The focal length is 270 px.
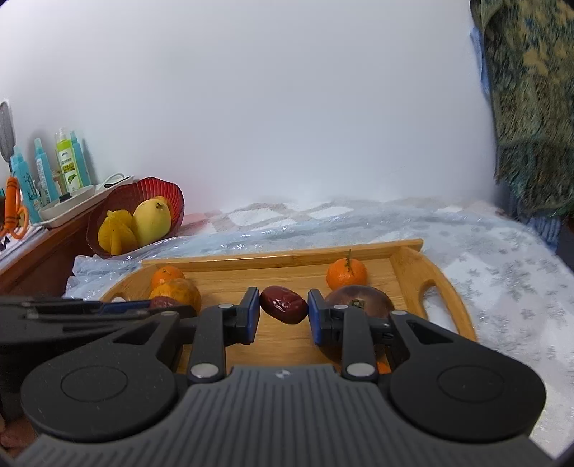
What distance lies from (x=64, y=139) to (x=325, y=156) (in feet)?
2.288

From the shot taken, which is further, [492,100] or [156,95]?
[156,95]

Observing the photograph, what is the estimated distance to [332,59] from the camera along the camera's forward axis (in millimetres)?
474

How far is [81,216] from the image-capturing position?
1.487ft

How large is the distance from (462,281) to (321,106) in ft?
1.444

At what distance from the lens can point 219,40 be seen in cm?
48.6

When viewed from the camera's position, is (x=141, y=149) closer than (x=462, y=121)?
No

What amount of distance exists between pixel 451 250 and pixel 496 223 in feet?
0.493

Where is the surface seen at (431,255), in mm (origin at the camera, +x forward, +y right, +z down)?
(307, 189, 34)

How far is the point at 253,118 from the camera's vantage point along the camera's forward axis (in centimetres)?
56.1

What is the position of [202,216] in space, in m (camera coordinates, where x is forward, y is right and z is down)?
(0.622, -0.197, -0.030)

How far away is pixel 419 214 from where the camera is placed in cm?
41.5

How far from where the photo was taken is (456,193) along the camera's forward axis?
21.35 inches

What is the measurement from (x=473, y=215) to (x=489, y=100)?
30.0 cm

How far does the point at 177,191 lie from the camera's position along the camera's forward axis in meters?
0.516

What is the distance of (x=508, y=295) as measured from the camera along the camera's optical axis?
0.689 ft

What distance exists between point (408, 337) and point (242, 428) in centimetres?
5.5

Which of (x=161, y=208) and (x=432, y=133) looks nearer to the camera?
(x=161, y=208)

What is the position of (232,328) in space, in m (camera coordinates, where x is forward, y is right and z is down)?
(0.094, -0.020, 0.037)

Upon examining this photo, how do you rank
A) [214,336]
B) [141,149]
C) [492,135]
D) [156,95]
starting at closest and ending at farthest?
[214,336], [492,135], [156,95], [141,149]

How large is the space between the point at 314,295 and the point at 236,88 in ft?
1.804

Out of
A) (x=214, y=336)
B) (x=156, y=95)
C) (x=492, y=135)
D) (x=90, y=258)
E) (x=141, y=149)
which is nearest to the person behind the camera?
(x=214, y=336)

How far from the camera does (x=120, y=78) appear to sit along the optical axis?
552 mm
